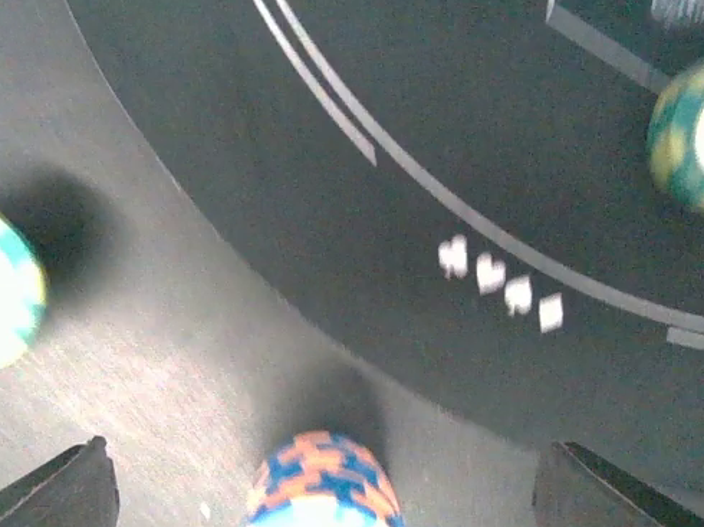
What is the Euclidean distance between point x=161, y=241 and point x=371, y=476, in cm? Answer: Around 8.5 centimeters.
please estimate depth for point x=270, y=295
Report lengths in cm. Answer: Estimated at 15.8 centimeters.
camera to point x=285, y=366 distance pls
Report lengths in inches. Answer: Its depth is about 6.3 inches.
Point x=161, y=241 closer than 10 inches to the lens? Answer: yes
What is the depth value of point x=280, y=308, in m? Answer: 0.159 meters.
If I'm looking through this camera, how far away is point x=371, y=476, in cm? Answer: The depth is 14.7 centimeters.
